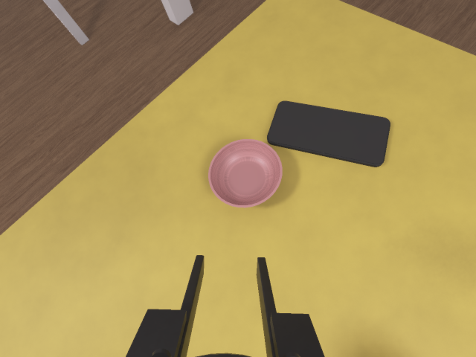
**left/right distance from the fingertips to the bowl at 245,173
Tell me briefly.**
Best guess: 1.6 centimetres right.

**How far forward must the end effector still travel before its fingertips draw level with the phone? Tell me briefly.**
Still 23.8 centimetres.

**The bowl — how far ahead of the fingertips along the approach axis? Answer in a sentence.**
It's 22.8 centimetres.

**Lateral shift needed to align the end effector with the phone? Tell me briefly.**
Roughly 13.7 centimetres right.

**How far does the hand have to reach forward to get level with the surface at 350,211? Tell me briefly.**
Roughly 17.8 centimetres ahead of the tips.

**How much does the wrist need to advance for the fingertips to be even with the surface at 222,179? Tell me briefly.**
Approx. 22.4 centimetres.

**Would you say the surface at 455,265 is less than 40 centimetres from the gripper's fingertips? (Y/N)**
Y.

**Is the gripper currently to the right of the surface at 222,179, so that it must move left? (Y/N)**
Y.

